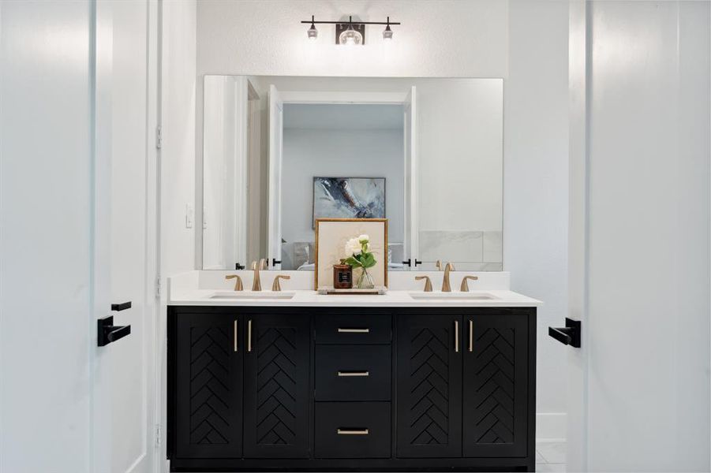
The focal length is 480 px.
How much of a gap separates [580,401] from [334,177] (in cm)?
189

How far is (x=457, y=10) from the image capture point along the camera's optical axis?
277cm

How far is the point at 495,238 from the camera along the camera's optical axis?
2758mm

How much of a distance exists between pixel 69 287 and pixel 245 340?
4.43ft

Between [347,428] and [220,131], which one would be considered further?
[220,131]

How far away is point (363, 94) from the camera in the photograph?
2773 millimetres

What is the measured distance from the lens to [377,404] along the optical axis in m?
2.26

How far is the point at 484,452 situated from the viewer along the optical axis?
2.26 metres

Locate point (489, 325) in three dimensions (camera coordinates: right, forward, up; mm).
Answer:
(640, 2289, -427)

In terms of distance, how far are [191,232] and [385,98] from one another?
133cm

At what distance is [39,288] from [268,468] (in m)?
1.76

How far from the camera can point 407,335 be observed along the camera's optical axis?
2.28 metres

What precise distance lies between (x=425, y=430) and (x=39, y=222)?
191 centimetres

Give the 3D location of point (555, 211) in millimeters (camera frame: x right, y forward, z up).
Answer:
(1157, 2779, 144)

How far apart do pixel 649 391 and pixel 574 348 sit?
1.04 feet

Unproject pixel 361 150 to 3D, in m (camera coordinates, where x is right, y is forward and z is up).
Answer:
(0.03, 2.76, 0.50)

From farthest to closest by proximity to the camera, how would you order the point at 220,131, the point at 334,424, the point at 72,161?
the point at 220,131 > the point at 334,424 > the point at 72,161

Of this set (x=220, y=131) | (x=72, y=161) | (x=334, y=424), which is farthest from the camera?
(x=220, y=131)

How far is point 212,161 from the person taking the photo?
2734 mm

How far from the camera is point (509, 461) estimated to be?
7.47 ft

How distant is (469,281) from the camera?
2734 mm

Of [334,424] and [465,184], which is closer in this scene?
[334,424]

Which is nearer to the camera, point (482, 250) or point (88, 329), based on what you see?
point (88, 329)
